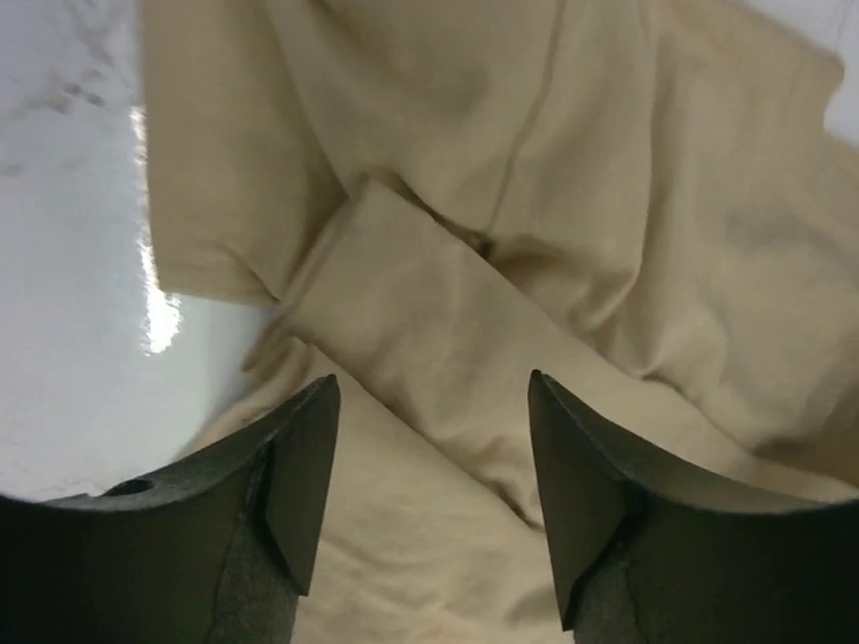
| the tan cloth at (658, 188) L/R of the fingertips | Right. |
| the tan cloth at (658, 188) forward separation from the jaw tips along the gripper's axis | 10 centimetres. |
